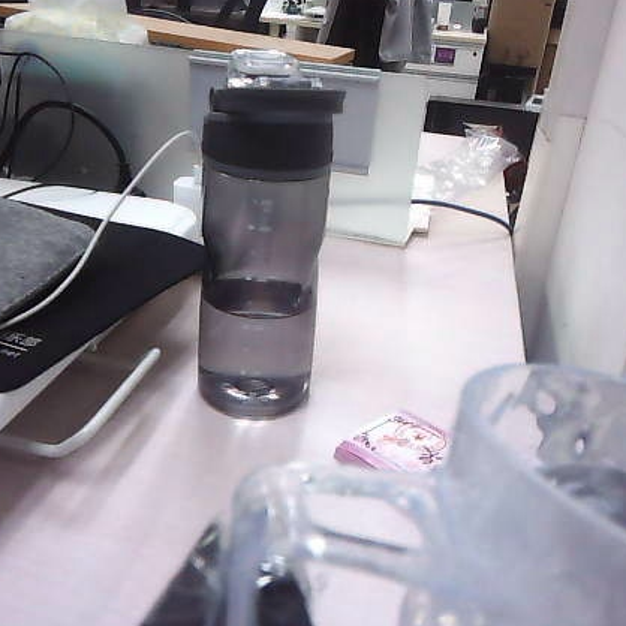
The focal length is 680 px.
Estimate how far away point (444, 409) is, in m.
0.428
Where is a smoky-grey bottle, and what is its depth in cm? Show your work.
Position in the image: (262, 253)
Edge pixels: (237, 418), (276, 80)
Size in the image = √((276 - 237)² + (418 - 80)²) = 340 px
Actual size ≈ 19.3 cm
Depth = focal length · actual size / size in the image = 680 · 19.3 / 340 = 38.6 cm
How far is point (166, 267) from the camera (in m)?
0.443
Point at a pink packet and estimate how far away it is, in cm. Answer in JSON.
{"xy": [394, 439], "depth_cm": 38.0}
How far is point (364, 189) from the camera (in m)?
0.667
